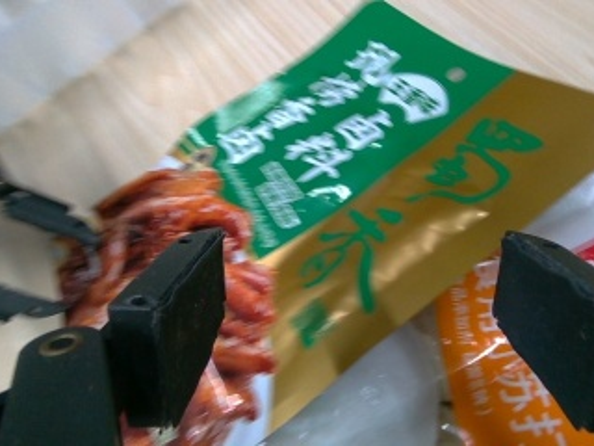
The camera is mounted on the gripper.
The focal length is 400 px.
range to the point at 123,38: 262 mm.
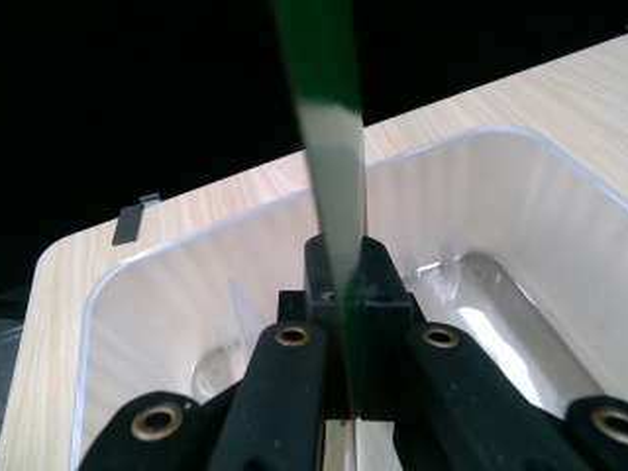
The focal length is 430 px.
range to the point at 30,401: 276 mm.
